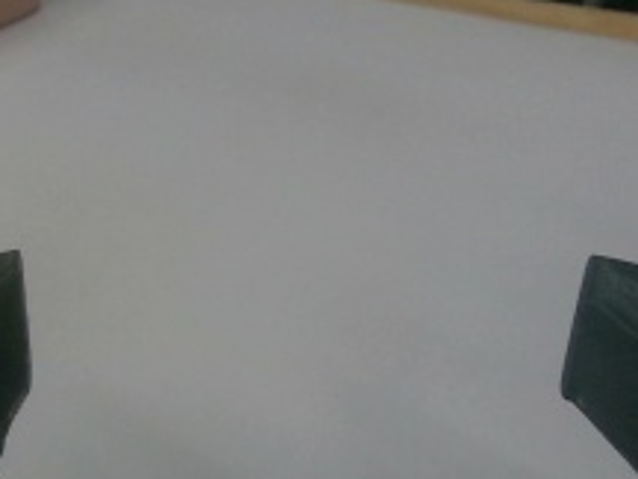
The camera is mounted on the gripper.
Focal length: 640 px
- Camera distance of point [1, 310]?
- around 7.8 cm
- Point [283, 348] closer than point [266, 83]? (Y/N)
- Y
- What depth would a depth sensor at the camera report for point [333, 148]?
- around 32.5 cm
- farther from camera: point [418, 69] than point [492, 7]? (Y/N)
- N
- Please estimate how far point [492, 7] lies from point [521, 418].
- around 39.1 cm
